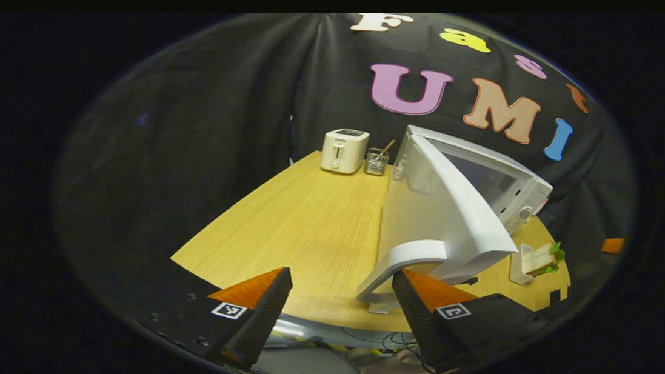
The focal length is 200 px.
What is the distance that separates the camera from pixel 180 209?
459mm

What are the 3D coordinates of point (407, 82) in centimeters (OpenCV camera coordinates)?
(27.8, -47.0, 61.0)

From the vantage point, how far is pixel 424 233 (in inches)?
6.43

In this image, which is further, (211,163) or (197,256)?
(211,163)

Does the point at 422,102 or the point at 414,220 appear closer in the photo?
the point at 414,220

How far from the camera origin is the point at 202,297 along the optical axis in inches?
2.72

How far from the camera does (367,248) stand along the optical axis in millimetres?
359

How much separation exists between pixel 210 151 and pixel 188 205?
0.205 meters

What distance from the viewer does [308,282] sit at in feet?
0.896

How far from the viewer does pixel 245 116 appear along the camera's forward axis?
583mm

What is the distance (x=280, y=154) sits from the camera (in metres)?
0.864

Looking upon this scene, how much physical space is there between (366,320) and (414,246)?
195 mm

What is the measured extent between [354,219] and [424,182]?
0.256 metres

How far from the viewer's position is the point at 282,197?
48.5cm

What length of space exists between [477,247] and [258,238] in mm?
355

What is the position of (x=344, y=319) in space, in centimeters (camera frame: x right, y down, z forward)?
(1.5, 21.4, 21.7)

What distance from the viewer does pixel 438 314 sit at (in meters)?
0.062

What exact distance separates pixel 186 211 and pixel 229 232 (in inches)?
11.36

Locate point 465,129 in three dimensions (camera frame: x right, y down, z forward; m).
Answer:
(0.510, -0.269, 0.594)

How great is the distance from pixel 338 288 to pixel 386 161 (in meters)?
0.560

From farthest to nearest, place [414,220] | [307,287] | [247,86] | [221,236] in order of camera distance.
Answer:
[247,86] > [221,236] > [307,287] > [414,220]

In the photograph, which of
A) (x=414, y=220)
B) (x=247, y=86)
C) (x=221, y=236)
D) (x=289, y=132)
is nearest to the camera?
(x=414, y=220)

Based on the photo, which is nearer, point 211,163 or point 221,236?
point 221,236
